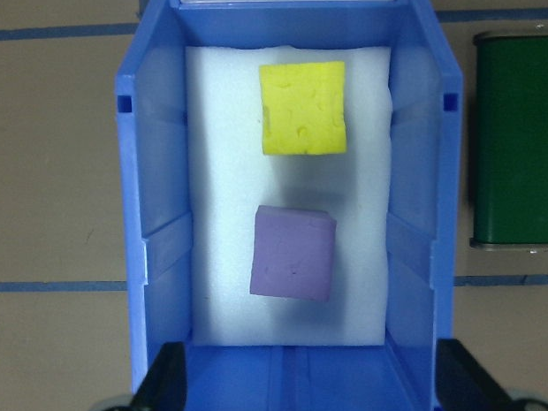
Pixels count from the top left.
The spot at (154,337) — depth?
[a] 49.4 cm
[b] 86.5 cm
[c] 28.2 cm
c
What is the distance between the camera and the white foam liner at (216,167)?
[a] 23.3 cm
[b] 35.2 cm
b
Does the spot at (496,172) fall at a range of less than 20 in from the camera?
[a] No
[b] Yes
b
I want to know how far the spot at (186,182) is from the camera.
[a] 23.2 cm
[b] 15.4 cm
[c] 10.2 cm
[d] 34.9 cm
d
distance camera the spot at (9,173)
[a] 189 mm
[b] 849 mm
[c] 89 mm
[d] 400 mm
d
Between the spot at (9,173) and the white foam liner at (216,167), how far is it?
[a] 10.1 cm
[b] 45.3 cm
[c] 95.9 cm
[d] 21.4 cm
d
